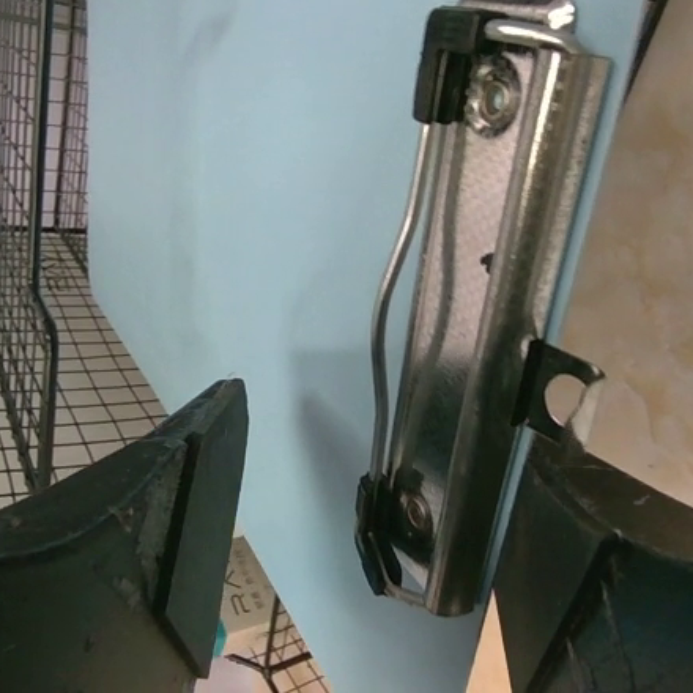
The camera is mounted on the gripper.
**Lateral offset direction of the metal clip at x=479, y=298 relative to the TCP: left or right?**
Relative to my fingers, the metal clip at x=479, y=298 is on my right.

**Distance of the metal clip at x=479, y=298 from the lens?**
The camera depth at the metal clip at x=479, y=298 is 10.2 cm.

